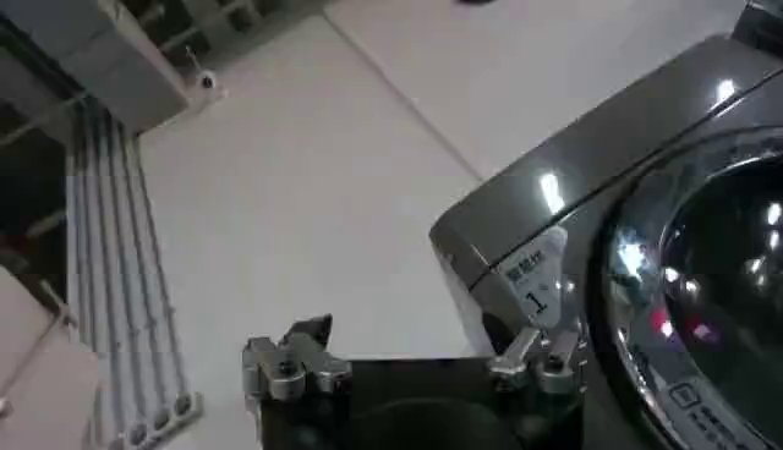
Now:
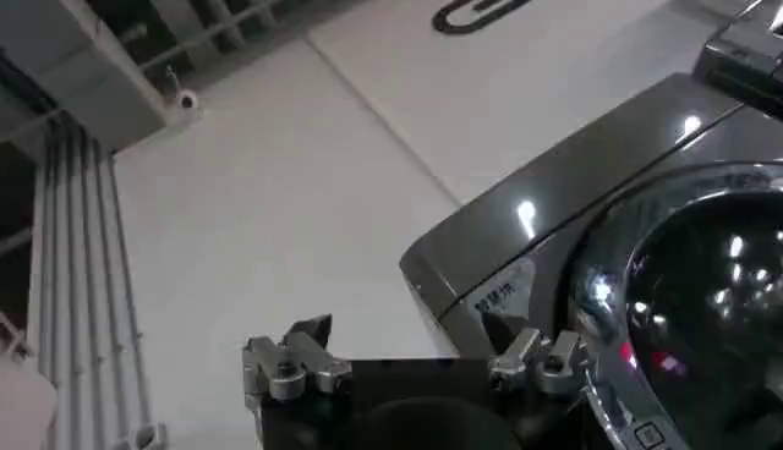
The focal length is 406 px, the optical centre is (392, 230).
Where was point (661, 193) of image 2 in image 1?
[695, 160]
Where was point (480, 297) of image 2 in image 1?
[511, 266]
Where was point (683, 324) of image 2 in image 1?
[718, 292]
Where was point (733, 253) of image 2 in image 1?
[771, 220]
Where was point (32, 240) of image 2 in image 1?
[67, 219]
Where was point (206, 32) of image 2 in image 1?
[221, 10]
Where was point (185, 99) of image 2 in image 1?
[205, 79]
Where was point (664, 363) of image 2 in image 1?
[697, 331]
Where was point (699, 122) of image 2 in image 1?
[735, 88]
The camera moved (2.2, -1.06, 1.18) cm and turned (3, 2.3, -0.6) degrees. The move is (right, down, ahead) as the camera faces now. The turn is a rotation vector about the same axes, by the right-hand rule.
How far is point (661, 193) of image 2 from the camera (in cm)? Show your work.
Same point in image 1: (695, 160)
Lens distortion: small
With the camera's turn undone = (695, 160) rotated by (-3, -2.3, 0.6) degrees = (669, 186)
Shift in x = 669 - 661 = 8 px, too small to triangulate
Depth by eye ≈ 59.9 cm
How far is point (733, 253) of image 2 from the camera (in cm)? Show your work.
Same point in image 1: (771, 220)
Lens distortion: small
With the camera's turn undone = (771, 220) rotated by (-3, -2.3, 0.6) degrees = (742, 245)
Shift in x = 742 - 733 = 9 px, too small to triangulate
Depth by eye ≈ 58.1 cm
